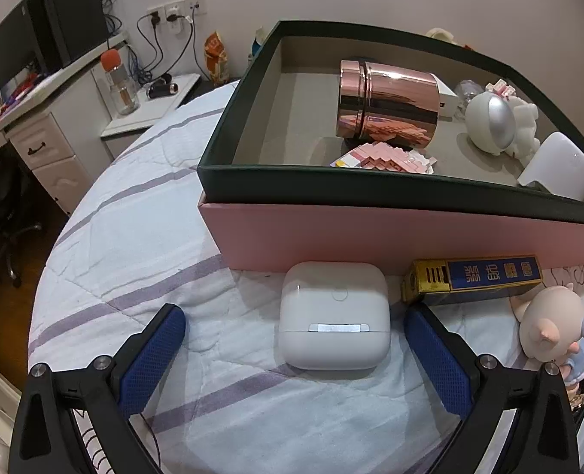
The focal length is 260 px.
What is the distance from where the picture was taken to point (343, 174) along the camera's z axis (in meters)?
0.070

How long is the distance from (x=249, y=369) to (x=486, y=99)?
0.728 ft

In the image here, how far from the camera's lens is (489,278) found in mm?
92

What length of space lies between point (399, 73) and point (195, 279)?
142 mm

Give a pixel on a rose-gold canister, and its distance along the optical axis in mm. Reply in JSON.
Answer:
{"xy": [389, 104], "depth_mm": 111}

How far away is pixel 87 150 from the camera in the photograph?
0.659 m

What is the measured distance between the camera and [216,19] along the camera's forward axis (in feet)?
2.335

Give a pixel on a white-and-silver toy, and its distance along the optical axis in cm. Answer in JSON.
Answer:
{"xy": [494, 124], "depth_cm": 13.4}

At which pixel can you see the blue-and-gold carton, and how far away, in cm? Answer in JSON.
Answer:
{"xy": [471, 278], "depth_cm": 9.3}

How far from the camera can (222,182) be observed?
75 millimetres

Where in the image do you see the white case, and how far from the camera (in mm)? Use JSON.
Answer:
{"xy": [333, 319], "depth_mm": 88}

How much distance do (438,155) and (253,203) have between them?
14.3 centimetres

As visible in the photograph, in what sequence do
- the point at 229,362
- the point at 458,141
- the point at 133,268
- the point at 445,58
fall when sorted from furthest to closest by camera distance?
the point at 445,58 → the point at 458,141 → the point at 133,268 → the point at 229,362

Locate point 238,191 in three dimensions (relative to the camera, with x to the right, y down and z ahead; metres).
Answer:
(-0.016, -0.014, 0.078)

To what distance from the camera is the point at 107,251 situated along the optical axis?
0.394 feet

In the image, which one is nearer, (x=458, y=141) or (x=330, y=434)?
(x=330, y=434)

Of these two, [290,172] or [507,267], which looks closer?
[290,172]

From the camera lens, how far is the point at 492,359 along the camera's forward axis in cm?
6.1

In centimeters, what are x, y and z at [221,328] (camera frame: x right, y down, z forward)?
(-2.9, 3.8, 10.2)

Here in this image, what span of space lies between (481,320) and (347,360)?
0.240 feet

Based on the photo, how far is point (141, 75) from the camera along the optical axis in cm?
84.7
